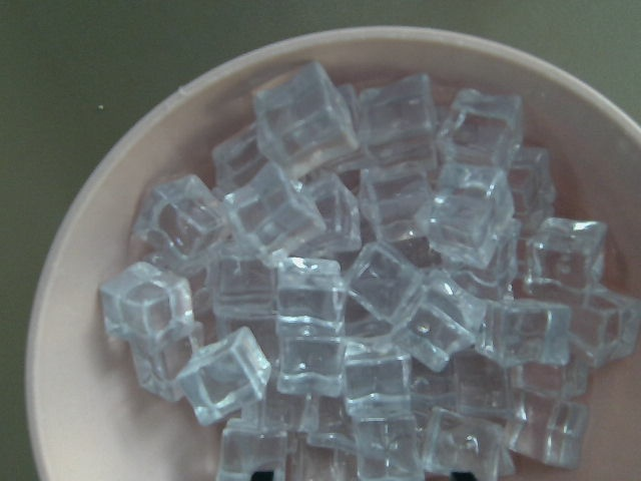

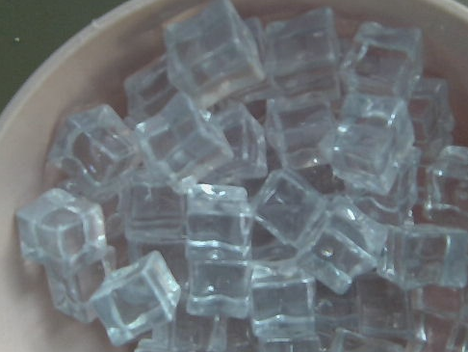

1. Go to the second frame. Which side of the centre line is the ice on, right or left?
left
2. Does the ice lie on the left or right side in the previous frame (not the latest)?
left
